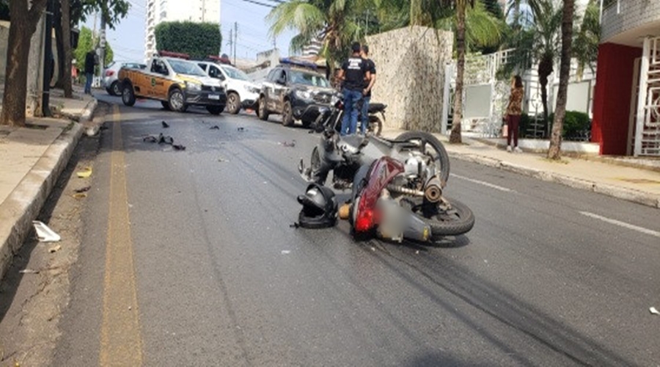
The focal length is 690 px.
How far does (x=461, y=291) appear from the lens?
4801mm

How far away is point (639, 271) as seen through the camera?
5637 millimetres

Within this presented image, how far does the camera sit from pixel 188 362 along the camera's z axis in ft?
11.6

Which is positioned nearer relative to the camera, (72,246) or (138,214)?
(72,246)

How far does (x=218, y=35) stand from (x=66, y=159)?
6847 cm

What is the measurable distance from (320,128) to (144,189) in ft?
7.28

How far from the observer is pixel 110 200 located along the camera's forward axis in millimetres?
7500

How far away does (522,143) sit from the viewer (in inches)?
730

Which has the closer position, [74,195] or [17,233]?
[17,233]

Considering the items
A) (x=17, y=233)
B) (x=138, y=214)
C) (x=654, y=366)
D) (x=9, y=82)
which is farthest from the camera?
(x=9, y=82)

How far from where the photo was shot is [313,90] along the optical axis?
67.0 ft

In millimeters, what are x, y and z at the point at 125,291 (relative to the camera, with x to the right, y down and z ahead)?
(-1346, 710, 4531)

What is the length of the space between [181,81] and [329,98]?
5588 millimetres

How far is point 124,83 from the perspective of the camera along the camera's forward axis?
25.1m

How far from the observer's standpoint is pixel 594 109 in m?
17.4

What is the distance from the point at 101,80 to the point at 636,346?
44.8 metres

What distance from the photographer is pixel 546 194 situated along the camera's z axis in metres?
10.2

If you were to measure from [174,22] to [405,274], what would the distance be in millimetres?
75834

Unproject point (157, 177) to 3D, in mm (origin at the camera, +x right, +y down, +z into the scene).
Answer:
(-2256, -72, 9016)

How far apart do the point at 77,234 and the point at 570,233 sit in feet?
15.7

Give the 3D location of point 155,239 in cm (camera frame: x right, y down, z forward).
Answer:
(-150, 48, 591)

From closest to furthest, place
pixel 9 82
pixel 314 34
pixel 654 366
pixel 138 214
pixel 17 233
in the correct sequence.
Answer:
pixel 654 366 → pixel 17 233 → pixel 138 214 → pixel 9 82 → pixel 314 34

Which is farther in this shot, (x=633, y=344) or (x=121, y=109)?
(x=121, y=109)
